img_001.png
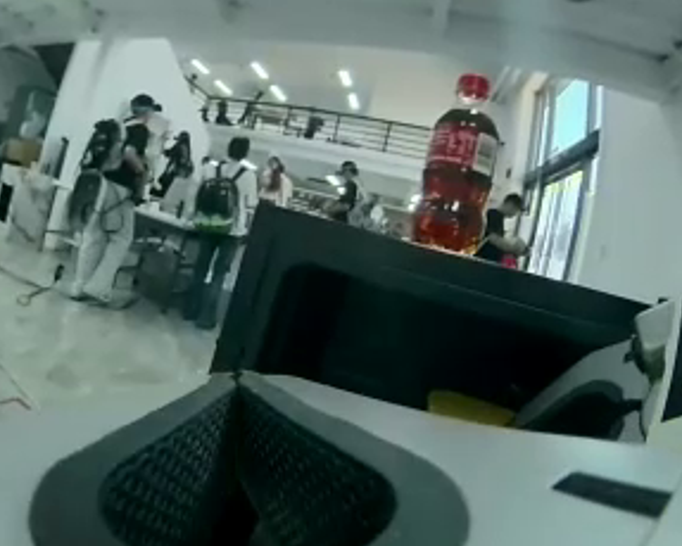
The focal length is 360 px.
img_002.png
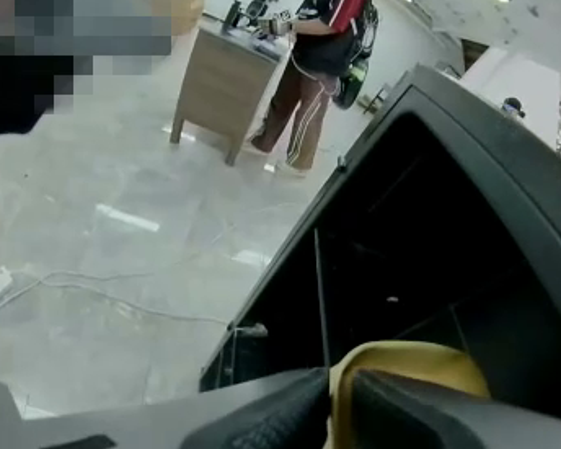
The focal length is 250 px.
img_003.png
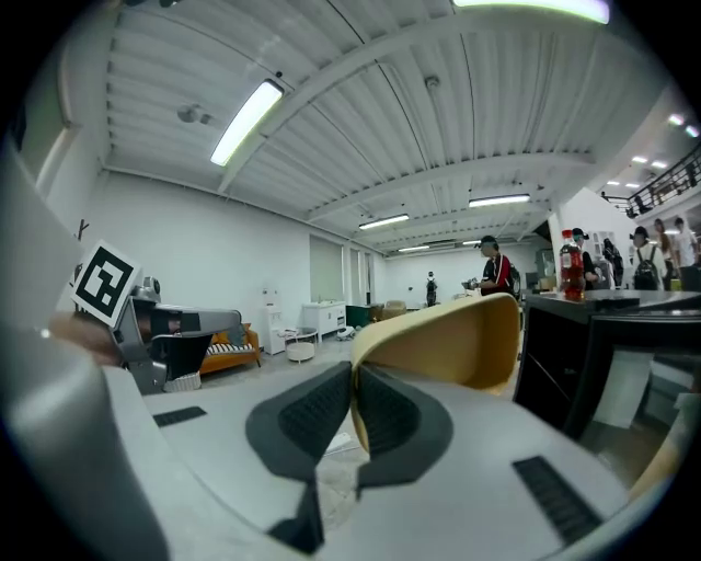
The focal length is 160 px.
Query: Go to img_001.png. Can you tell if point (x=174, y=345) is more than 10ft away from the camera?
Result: no
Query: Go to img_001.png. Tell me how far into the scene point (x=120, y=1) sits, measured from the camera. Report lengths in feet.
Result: 8.1
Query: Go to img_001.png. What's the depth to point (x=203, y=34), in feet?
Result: 8.8
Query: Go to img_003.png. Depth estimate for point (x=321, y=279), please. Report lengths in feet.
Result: 13.3
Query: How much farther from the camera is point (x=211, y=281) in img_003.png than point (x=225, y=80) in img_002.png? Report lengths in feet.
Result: 2.4
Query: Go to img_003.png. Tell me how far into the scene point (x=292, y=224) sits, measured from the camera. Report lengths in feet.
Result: 11.2
